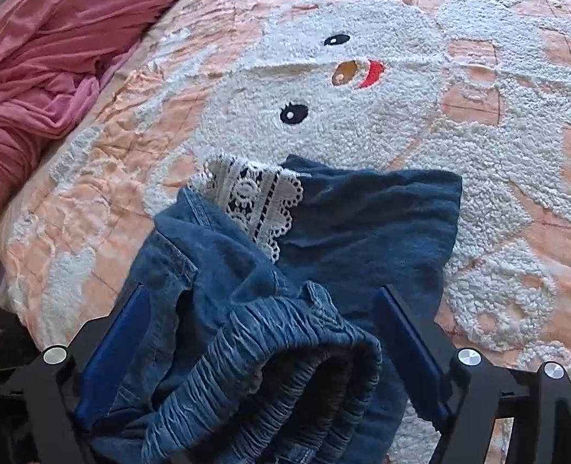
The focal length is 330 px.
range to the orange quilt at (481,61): 21.2 cm
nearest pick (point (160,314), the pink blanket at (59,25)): point (160,314)
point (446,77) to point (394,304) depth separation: 11.8 cm
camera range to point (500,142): 18.3 cm
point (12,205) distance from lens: 54.5 cm
